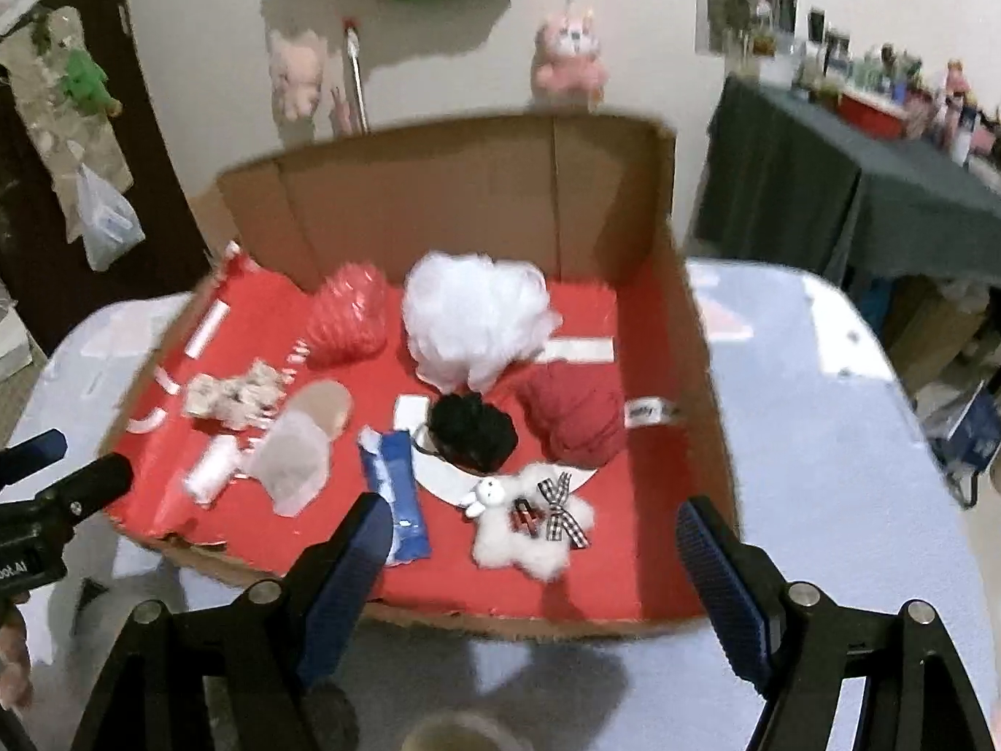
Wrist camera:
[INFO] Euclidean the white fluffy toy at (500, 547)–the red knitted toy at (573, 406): 0.080 m.
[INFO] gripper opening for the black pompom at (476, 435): 0.047 m.
